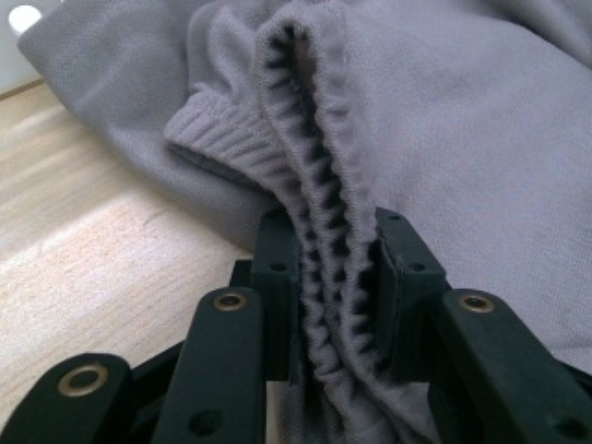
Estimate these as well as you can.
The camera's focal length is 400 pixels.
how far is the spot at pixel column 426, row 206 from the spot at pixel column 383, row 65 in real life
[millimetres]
42 millimetres
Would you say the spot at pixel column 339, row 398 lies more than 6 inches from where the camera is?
No
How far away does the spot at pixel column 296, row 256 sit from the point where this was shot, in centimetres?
8.2 centimetres
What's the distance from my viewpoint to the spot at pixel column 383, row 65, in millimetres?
111 millimetres
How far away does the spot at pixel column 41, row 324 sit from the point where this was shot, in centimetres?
10.2 centimetres
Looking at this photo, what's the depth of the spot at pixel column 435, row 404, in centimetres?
6.9 centimetres
